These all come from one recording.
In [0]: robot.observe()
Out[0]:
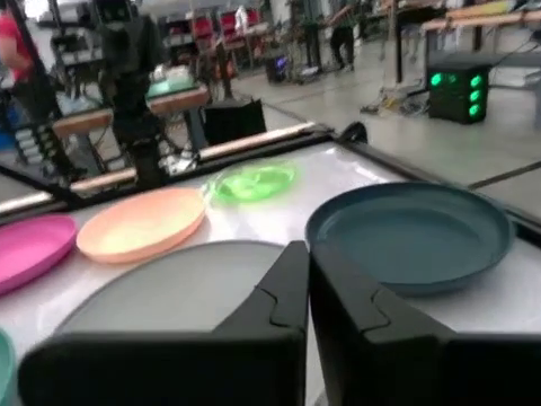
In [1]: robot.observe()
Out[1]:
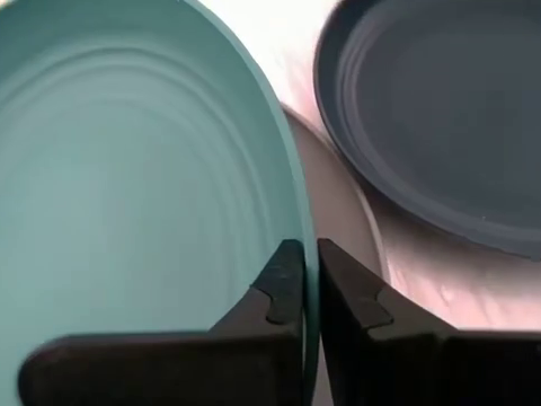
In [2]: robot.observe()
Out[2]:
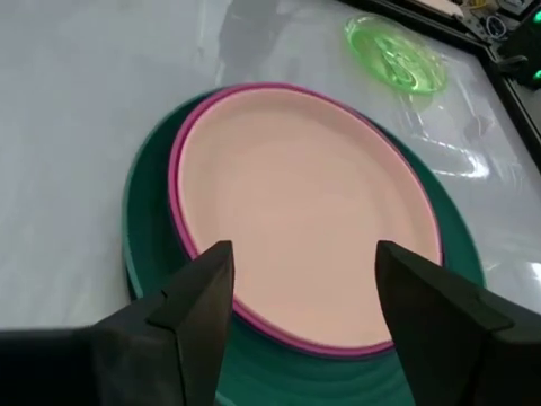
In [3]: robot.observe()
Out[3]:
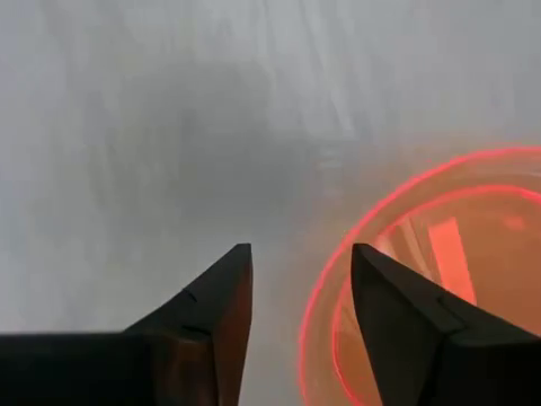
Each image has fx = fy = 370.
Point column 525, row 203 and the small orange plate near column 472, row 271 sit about 3.5 centimeters from each other.
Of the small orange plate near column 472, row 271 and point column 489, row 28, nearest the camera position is point column 489, row 28.
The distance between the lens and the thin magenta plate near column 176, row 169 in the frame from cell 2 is 20.5 centimeters.
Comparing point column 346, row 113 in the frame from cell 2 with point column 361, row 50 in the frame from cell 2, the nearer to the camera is point column 346, row 113 in the frame from cell 2.
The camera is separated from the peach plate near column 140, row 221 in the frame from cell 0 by 57.4 centimeters.
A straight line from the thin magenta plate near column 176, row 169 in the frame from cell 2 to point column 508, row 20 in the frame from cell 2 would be 445.5 centimeters long.
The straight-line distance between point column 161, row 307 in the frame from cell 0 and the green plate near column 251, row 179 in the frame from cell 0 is 31.1 centimeters.
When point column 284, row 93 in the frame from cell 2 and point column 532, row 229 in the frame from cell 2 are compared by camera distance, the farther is point column 532, row 229 in the frame from cell 2.
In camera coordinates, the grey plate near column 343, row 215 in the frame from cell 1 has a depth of 16.8 centimeters.
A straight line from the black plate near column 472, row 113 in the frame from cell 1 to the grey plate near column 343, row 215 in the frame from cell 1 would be 9.3 centimeters long.
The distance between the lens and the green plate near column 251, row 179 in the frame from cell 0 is 62.9 centimeters.
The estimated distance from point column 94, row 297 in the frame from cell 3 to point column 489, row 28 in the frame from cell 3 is 17.5 centimeters.
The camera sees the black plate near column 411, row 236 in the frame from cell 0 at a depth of 40.0 centimeters.
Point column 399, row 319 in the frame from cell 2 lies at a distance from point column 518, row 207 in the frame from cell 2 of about 40.6 centimeters.
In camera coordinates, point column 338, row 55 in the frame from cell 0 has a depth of 496.2 centimeters.
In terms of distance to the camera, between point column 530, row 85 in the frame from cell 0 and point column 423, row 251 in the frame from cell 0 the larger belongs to point column 530, row 85 in the frame from cell 0.
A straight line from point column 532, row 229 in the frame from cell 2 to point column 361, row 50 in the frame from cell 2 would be 28.7 centimeters long.
